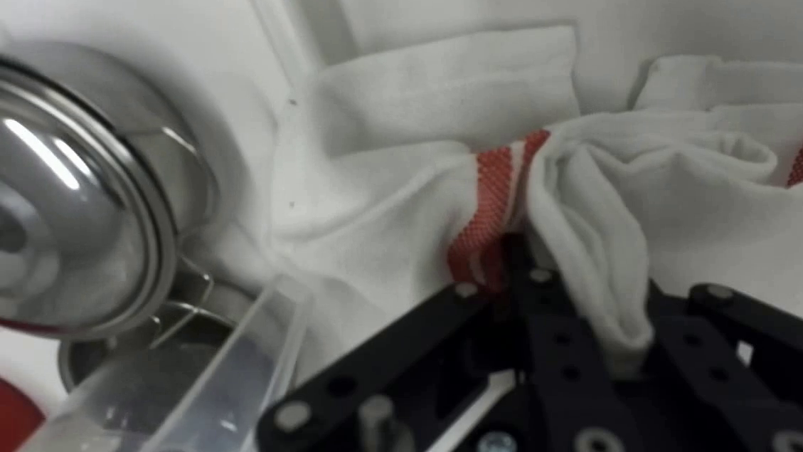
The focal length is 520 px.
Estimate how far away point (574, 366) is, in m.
0.090
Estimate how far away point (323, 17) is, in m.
0.172
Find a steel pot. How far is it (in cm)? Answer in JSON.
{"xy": [105, 179], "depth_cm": 16.4}
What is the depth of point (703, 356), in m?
0.094
